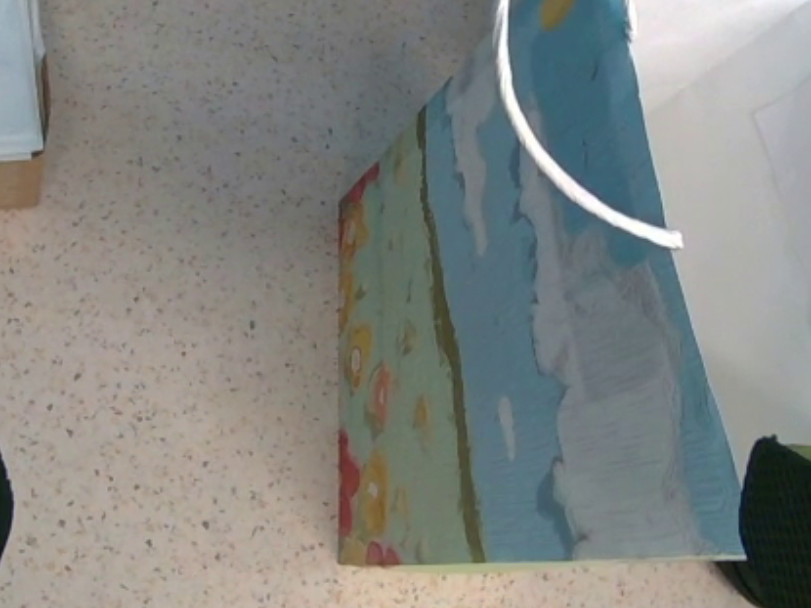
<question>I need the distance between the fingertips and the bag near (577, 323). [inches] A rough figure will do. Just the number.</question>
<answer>6</answer>
